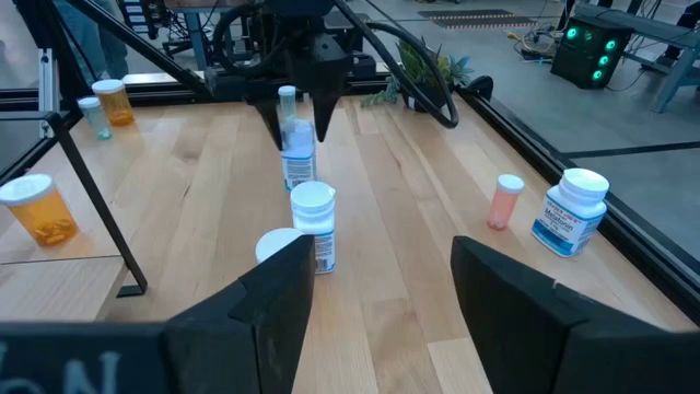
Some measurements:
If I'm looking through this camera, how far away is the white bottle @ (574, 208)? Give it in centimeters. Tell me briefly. From the lens, the white bottle @ (574, 208) is about 34.4 cm away.
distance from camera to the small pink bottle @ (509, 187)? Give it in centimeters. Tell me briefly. From the viewpoint of this photo, the small pink bottle @ (509, 187) is 37.2 cm away.
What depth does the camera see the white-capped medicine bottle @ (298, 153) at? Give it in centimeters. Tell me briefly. Measured from the camera, the white-capped medicine bottle @ (298, 153) is 42.3 cm away.
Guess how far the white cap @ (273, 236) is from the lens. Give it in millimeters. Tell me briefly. The depth of the white cap @ (273, 236) is 300 mm.
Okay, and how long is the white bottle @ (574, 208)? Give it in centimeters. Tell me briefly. Tip to tip, the white bottle @ (574, 208) measures about 9.1 cm.
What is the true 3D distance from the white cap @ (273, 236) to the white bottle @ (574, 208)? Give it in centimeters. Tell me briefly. Going straight from the white cap @ (273, 236) to the white bottle @ (574, 208) covers 28.9 cm.
